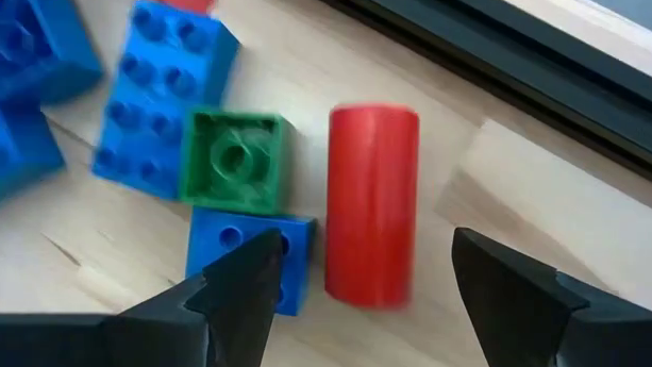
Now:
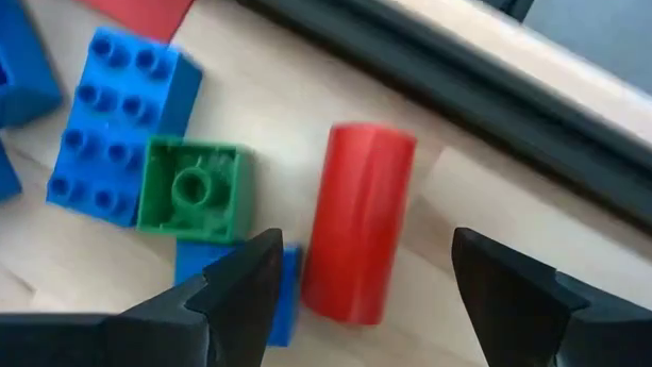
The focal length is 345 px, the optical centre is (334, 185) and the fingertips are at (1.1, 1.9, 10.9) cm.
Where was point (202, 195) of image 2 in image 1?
[242, 166]
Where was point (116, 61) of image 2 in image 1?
[156, 33]
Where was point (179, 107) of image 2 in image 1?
[218, 78]
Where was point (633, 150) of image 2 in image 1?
out of view
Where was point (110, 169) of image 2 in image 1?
[153, 142]
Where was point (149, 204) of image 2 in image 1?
[192, 176]
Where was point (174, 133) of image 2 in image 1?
[215, 104]
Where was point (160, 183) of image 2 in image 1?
[198, 154]
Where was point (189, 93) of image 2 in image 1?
[226, 62]
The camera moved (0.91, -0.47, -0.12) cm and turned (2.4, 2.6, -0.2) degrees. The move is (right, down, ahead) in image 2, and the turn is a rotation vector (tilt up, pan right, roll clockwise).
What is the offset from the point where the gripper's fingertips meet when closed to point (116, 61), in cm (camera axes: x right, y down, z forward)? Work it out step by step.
In image 1: (156, 33)
Lens distortion: small
With the camera's turn undone = (156, 33) rotated by (-2.4, -2.6, 0.2) degrees = (140, 46)
Disparity in x = 140 − 116 = 24 px
Pixels from centre = 140 − 334 = -194 px
Depth = (focal length × move right − pixels from centre × move ahead) / disparity = (345 × 0.91 − (-194) × (-0.12)) / 24 = (313.95 − 23.28) / 24 = 290.67 / 24 = 12.1 cm
Right of the camera ≈ -7.8 cm
Down from the camera ≈ -4.4 cm
Offset = (right, down, depth) − fingertips = (-7.8, -4.4, 12.1) − (1.1, 1.9, 10.9) = (-8.9, -6.3, 1.2) cm
If I closed now, would that point be between the fingertips? no
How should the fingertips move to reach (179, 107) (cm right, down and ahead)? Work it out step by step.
In image 1: (218, 78)
Lens distortion: small
With the camera's turn undone = (218, 78) rotated by (-2.4, -2.6, 0.2) degrees = (202, 92)
Disparity in x = 202 − 179 = 23 px
Pixels from centre = 202 − 334 = -132 px
Depth = (focal length × move right − pixels from centre × move ahead) / disparity = (345 × 0.91 − (-132) × (-0.12)) / 23 = (313.95 − 15.84) / 23 = 298.11 / 23 = 13.0 cm
Right of the camera = (x − centre x) × depth / focal length = (179 − 334) × 13.0 / 345 = -5.8 cm
Down from the camera = (y − centre y) × depth / focal length = (107 − 185) × 13.0 / 345 = -2.9 cm
Offset = (right, down, depth) − fingertips = (-5.8, -2.9, 13.0) − (1.1, 1.9, 10.9) = (-6.9, -4.8, 2.1) cm
If I closed now, would that point be between the fingertips? no
